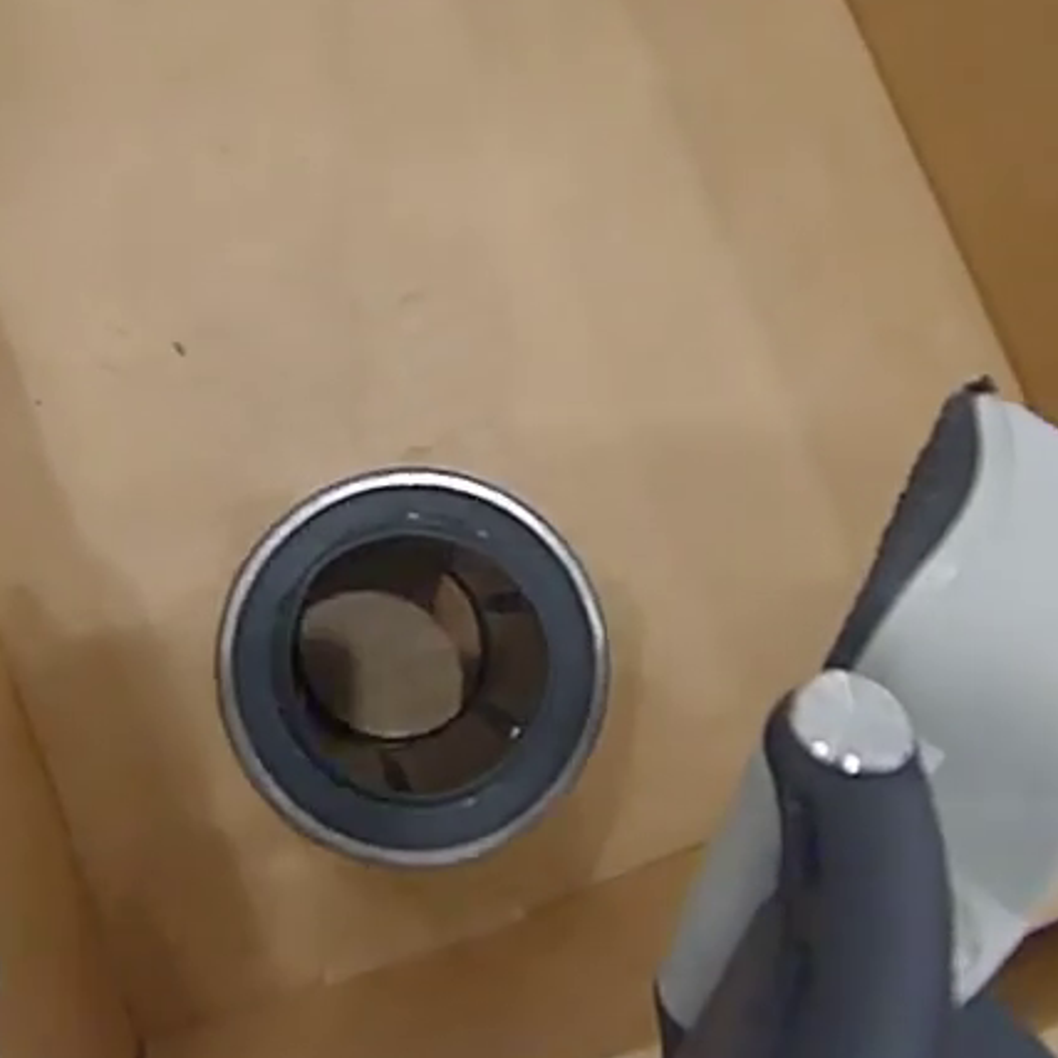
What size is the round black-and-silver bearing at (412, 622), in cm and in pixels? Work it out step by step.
Real size ≈ 5.0 cm
Edges: (412, 472), (412, 863)
Apparent size = 863 - 472 = 391 px
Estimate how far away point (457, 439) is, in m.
0.224
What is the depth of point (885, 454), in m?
0.224
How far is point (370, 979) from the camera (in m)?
0.208
